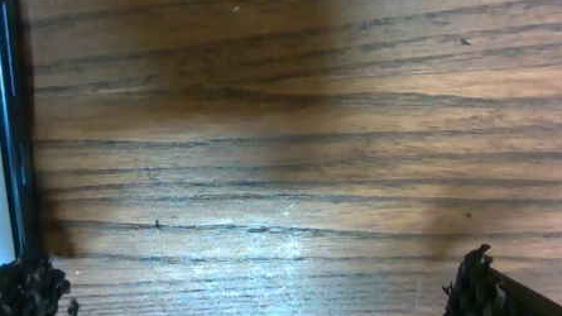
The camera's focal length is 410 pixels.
Prompt: How far is the spot at (x=361, y=123) from where the picture was taken? Tell me briefly.
Response: Somewhere near 9.7cm.

Prompt: How far is the spot at (x=369, y=153) from where the picture was taken? Tell me briefly.
Response: Somewhere near 10.1cm.

Prompt: How far is the spot at (x=58, y=87) from where the picture was taken? Tell me briefly.
Response: Somewhere near 8.9cm.

Prompt: How far is the spot at (x=489, y=248) from where the picture was taken? Tell me briefly.
Response: Somewhere near 11.3cm.

Prompt: How far is the spot at (x=258, y=205) from where the picture was taken? Tell me briefly.
Response: Somewhere near 10.4cm.

Prompt: How far is the spot at (x=383, y=76) from where the picture was taken? Tell me briefly.
Response: Somewhere near 9.3cm.

